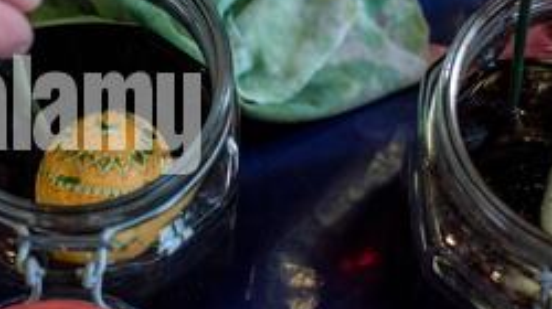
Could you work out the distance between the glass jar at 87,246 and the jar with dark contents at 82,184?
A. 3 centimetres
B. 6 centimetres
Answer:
A.
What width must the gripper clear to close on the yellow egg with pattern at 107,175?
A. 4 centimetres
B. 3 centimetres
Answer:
A.
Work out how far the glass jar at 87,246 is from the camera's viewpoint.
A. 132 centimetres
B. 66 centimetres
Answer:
B.
